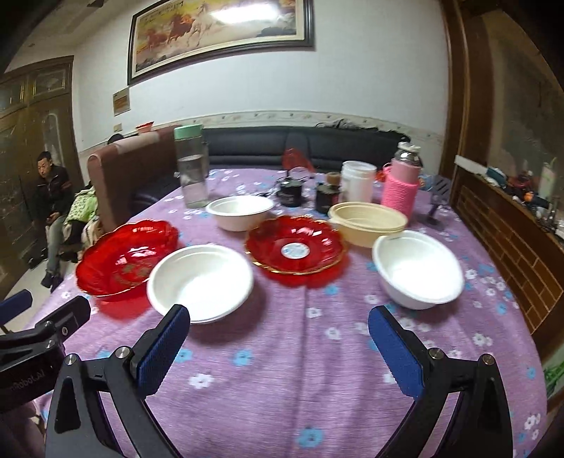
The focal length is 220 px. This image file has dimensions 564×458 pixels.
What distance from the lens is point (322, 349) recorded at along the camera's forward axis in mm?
221

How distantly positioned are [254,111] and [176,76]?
0.89 m

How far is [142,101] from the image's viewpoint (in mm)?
1558

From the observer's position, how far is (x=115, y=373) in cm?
4.9

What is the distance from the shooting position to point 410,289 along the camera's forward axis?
0.28 m

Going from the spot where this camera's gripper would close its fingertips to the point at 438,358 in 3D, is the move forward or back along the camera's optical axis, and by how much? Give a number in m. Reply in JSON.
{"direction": "back", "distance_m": 0.072}

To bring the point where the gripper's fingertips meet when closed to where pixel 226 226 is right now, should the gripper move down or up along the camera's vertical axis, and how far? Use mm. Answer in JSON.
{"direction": "up", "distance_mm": 67}

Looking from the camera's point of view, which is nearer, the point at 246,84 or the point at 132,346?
the point at 132,346

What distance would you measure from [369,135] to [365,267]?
1.42 metres

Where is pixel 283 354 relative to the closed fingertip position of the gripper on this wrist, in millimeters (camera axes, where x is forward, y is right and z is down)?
(87, 4, 85)

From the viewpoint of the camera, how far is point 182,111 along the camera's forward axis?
1.61 metres

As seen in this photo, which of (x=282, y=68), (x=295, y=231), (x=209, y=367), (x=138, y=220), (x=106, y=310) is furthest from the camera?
(x=282, y=68)

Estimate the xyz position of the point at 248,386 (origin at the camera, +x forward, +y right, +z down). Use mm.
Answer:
(182, -30, 144)

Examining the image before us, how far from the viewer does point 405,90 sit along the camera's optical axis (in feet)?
3.93

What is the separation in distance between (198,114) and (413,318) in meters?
2.08

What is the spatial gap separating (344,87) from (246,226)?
1.62 meters

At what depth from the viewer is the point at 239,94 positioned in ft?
4.86

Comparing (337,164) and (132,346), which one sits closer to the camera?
(132,346)

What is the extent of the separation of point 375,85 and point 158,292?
1.90 meters

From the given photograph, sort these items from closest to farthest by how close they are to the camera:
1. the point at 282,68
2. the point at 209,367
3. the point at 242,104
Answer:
the point at 209,367
the point at 282,68
the point at 242,104

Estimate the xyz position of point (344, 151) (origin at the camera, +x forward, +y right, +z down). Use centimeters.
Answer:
(139.3, 47.0, -65.1)

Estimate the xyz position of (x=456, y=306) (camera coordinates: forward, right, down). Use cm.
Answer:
(24.5, 28.1, 10.0)

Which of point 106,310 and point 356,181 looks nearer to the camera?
point 106,310

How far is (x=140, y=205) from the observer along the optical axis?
1.25 metres

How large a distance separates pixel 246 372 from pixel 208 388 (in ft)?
0.15

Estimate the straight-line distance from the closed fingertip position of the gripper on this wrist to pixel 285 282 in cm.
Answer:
18.3

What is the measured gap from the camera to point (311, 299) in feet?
0.93
